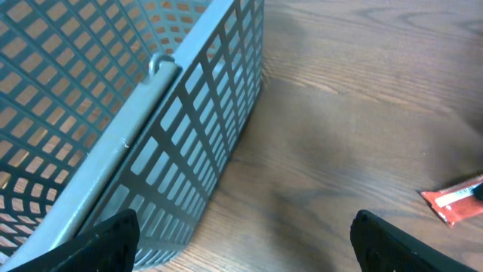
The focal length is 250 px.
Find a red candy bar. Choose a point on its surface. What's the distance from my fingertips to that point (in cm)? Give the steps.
Where the fingertips would meet: at (240, 223), depth ≈ 9.5 cm
Red candy bar: at (455, 204), depth ≈ 33.5 cm
Ahead = object depth - fingertip depth = 33.5 - 9.5 = 24.0 cm
Right of the fingertips ≈ 29.4 cm
Down from the fingertips ≈ 6.0 cm
Total distance = sqrt(ahead^2 + right^2 + down^2) = sqrt(24.0^2 + 29.4^2 + 6.0^2) = 38.4 cm
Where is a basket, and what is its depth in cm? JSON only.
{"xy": [124, 115], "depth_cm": 12.6}
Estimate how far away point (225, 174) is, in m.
0.402
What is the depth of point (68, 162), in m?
0.379
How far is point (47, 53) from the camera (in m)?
0.318
